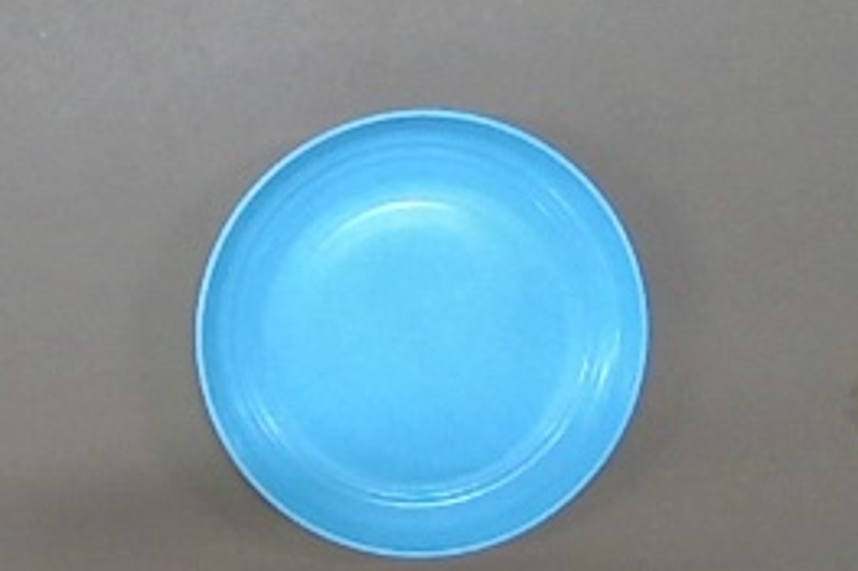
The blue plate located at [425, 288] measures 19.7 centimeters across.
The camera depth at the blue plate located at [425, 288] is 56.9 centimeters.
